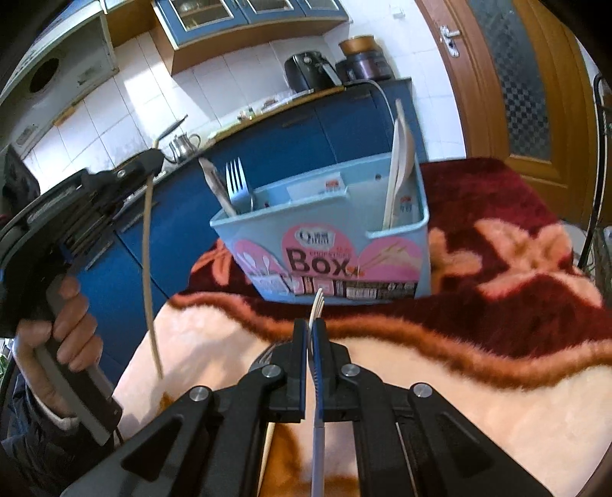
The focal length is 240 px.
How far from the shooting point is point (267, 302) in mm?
255

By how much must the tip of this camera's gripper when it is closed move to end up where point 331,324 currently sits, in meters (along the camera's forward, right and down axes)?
(0.071, 0.021, 0.015)

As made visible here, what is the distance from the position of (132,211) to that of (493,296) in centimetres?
82.4

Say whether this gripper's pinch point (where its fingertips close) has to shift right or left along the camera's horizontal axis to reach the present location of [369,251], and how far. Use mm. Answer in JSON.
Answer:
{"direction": "right", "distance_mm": 44}

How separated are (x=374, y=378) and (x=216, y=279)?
329mm

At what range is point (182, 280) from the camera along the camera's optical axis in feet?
2.40

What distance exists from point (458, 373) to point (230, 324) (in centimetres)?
22.8

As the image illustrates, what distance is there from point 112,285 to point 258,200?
27.34 inches

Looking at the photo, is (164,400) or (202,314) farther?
(202,314)

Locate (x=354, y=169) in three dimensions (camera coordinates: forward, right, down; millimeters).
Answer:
(187, 41, -83)

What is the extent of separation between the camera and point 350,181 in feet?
0.64

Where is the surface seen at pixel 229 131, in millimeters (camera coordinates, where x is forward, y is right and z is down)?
(614, -240, -417)

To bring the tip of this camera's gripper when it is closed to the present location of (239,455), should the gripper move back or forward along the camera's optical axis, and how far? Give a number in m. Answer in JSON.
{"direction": "back", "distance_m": 0.086}

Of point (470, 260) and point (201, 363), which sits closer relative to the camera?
point (470, 260)

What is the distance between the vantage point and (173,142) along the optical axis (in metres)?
0.87

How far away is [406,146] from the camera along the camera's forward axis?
0.14 meters

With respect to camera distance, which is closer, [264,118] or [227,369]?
[227,369]

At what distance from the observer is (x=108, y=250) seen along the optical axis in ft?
1.80

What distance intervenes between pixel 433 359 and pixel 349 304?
9.3cm

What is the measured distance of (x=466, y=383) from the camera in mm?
111

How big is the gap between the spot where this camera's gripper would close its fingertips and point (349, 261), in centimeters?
7.0

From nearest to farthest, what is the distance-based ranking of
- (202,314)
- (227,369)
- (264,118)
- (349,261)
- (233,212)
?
(349,261) < (227,369) < (233,212) < (202,314) < (264,118)

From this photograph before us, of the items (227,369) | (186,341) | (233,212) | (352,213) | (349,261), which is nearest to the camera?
(352,213)

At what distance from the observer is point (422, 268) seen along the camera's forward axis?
16.6cm

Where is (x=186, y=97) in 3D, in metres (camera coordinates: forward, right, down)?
(0.863, -0.625, -0.870)

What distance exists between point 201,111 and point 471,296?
1.33 meters

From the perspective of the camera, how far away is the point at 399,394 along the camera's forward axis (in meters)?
0.07
